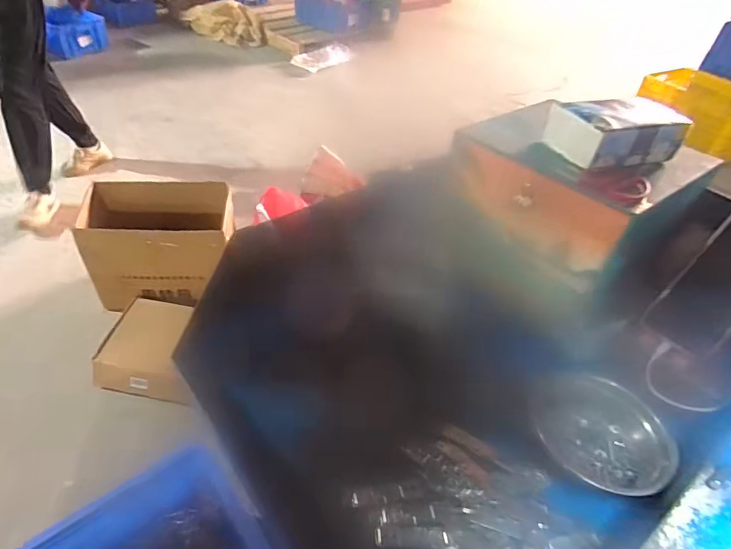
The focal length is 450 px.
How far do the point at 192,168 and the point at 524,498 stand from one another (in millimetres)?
1957

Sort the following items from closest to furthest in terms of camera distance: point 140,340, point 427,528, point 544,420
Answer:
1. point 427,528
2. point 544,420
3. point 140,340

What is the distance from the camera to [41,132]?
4.914 ft

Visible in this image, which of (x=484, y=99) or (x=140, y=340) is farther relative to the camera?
(x=484, y=99)

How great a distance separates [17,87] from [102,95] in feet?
3.204

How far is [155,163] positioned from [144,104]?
53.7 cm

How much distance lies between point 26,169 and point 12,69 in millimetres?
322

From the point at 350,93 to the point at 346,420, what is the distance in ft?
7.394

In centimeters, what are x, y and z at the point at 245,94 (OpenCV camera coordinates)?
(-66.7, -98.2, 246.9)

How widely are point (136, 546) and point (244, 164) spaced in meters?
1.664

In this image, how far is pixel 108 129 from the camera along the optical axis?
6.679 ft

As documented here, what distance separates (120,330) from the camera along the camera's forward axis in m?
1.188

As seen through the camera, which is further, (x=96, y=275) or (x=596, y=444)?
(x=96, y=275)

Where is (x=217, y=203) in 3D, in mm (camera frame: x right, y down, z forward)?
(-443, -207, 1310)

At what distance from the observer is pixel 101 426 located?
1.205 m

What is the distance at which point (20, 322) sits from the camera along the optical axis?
51.16 inches

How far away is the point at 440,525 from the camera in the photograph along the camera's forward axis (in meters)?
0.449

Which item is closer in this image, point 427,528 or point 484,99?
point 427,528

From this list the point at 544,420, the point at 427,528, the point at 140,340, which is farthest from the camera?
the point at 140,340

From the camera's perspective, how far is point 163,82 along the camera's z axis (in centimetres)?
251.7

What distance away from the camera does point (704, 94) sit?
180.6 cm

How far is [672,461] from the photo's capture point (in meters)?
0.491

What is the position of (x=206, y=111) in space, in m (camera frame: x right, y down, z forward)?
(-0.832, -0.845, 2.326)
